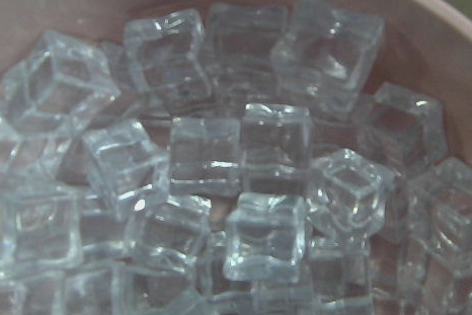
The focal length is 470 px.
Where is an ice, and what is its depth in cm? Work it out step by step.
Pixel: (324, 54)
Endpoints: (278, 41), (368, 70)
Span in pixels = √((368 - 278)² + (70 - 41)²) = 95 px
Physical span ≈ 2.7 cm
Distance = focal length · physical span / span in pixels = 470 · 2.7 / 95 = 13.4 cm
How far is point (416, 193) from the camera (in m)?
0.151
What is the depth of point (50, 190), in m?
0.146
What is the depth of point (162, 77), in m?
0.146
